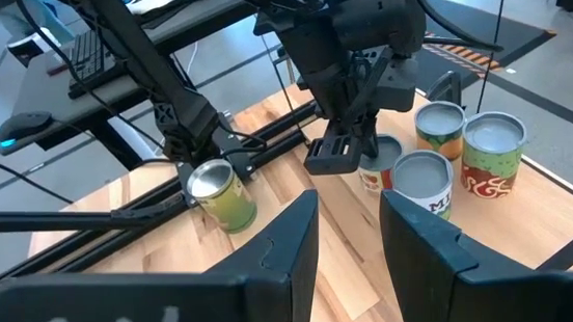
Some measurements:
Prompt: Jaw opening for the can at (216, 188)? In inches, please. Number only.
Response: 2.5

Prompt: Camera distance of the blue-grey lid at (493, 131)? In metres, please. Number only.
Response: 0.378

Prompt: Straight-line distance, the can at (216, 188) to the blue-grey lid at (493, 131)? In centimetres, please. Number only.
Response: 35.6

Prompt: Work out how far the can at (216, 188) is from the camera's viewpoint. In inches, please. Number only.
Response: 18.3

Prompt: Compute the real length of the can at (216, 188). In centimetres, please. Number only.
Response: 11.6

